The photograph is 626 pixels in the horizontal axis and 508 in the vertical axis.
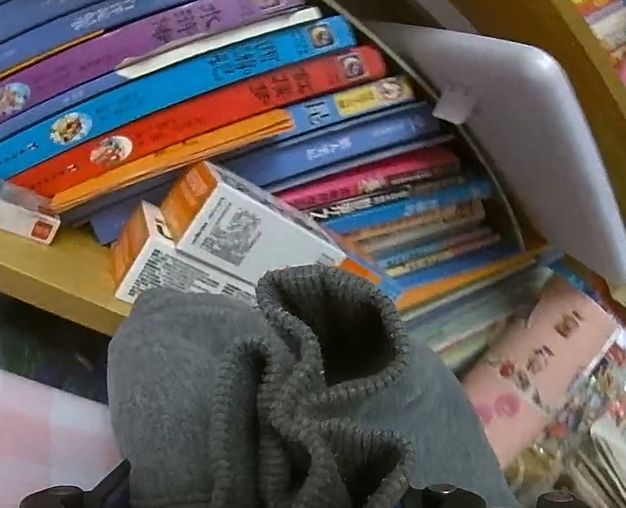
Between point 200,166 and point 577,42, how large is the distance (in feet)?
0.790

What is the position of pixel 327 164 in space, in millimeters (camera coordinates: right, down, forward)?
(10, -58, 340)

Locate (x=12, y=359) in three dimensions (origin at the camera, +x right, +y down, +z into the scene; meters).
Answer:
(-0.175, 0.057, 0.270)

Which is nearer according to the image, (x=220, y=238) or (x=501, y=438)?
(x=220, y=238)

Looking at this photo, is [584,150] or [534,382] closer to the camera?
[584,150]

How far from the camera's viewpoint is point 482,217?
1.365 feet

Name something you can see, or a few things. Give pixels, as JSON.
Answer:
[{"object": "darker ribbed cuff", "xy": [313, 414]}, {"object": "grey sweatshirt-like garment", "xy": [177, 414]}]

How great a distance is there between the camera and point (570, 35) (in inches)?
11.10

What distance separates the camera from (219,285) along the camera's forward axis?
0.275 m

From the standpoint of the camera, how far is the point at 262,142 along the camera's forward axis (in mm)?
315

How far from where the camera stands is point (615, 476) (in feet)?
1.564

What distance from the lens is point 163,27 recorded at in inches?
10.34

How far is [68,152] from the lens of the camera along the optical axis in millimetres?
268

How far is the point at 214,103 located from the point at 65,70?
0.086m

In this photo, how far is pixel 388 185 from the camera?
0.351 m

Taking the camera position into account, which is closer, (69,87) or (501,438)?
(69,87)

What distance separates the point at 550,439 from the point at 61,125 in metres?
0.571

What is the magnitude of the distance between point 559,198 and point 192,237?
23.9cm
